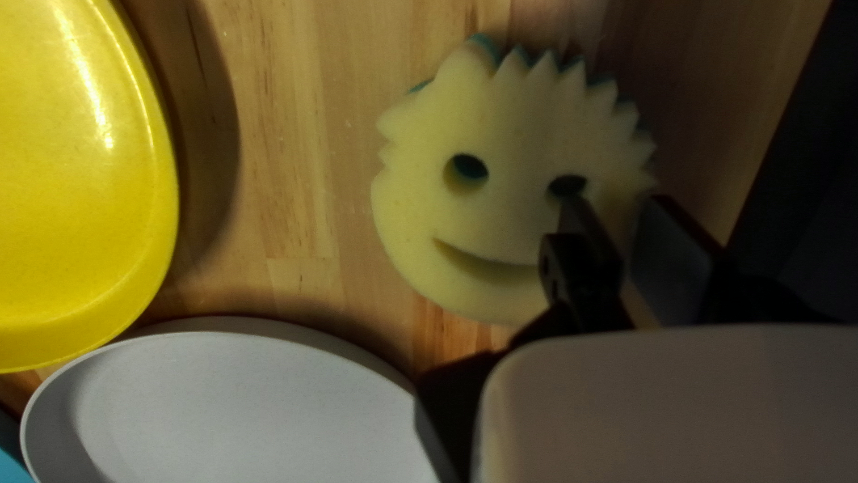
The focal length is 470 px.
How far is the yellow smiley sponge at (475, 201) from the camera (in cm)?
15.1
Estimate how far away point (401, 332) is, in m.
0.259
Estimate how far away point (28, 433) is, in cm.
26.3
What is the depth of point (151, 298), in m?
0.212
